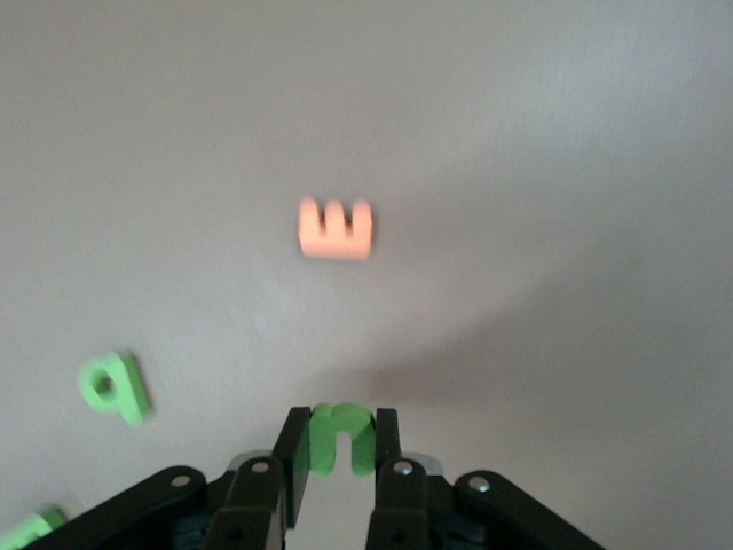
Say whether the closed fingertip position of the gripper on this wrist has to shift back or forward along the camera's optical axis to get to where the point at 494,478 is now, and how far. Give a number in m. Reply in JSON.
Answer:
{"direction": "back", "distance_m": 0.053}

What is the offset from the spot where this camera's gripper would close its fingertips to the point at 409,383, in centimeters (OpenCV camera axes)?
(2.8, -1.6, 3.5)

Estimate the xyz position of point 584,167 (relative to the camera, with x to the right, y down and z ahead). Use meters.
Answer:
(0.094, -0.049, 0.193)

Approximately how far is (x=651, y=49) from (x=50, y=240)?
0.283m

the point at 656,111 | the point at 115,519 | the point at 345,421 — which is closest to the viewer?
the point at 115,519

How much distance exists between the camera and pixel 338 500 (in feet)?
0.665

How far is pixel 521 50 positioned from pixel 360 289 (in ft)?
0.414

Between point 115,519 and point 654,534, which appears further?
point 654,534

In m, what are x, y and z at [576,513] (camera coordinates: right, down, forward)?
(0.093, 0.105, 0.198)

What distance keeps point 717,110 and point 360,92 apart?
15.4 centimetres

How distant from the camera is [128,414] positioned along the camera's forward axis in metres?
0.203

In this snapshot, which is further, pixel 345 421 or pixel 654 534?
pixel 654 534

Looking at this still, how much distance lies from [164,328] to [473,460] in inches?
6.04

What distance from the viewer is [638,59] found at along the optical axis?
190 mm

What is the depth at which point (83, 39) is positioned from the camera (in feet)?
0.662

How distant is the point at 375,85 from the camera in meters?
0.196

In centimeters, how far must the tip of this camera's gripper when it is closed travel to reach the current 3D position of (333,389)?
4.0

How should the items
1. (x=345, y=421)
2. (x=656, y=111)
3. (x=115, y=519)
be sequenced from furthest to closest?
(x=656, y=111) > (x=345, y=421) > (x=115, y=519)

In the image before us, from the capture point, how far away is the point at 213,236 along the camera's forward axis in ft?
0.662

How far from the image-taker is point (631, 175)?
0.192 m

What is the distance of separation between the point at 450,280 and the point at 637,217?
86 mm

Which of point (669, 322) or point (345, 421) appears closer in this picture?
point (345, 421)

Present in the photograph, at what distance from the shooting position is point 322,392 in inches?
7.93

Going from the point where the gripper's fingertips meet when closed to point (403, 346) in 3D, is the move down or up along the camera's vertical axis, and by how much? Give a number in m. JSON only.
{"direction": "up", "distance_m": 0.032}

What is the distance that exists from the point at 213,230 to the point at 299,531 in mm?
144

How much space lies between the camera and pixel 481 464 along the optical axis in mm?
199

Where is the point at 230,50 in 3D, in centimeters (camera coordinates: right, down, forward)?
(-6.3, -10.3, 19.9)
